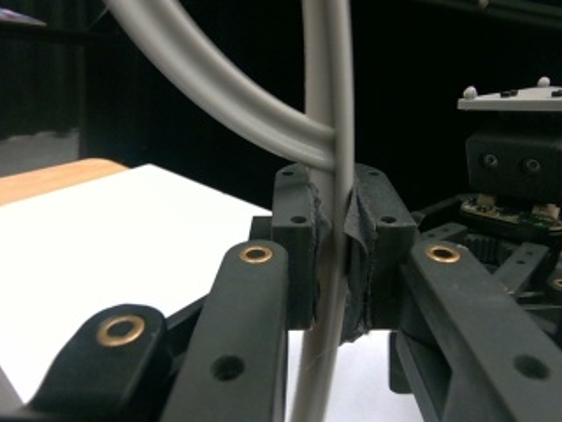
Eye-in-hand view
Input: Does the surface at (511, 398) fall at a range of less than 9.4 cm from the camera?
Output: Yep
Input: the surface at (241, 99) further than 16 cm from cam
Output: Nope
Input: how far away is the bar at (329, 132) from the camera in this shot
(in cm) Digits only.
Output: 9.8
Input: What's the length of the vector from the bar at (329, 132) to the surface at (513, 306)? (in cm) Digits only.
Output: 5.8
Input: Please determine how far apart the surface at (511, 398) and the surface at (320, 55) are. (in cm) Digits only.
Output: 8.0
